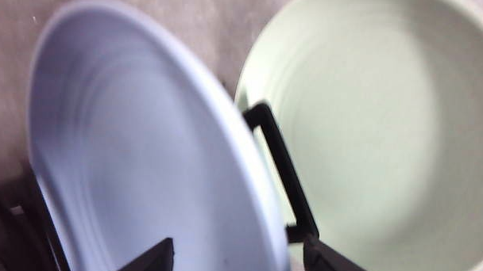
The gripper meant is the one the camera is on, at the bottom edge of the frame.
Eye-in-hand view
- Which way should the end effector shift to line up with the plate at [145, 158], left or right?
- left
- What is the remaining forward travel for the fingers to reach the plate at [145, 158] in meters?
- 0.065 m
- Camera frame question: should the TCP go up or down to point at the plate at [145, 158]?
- up
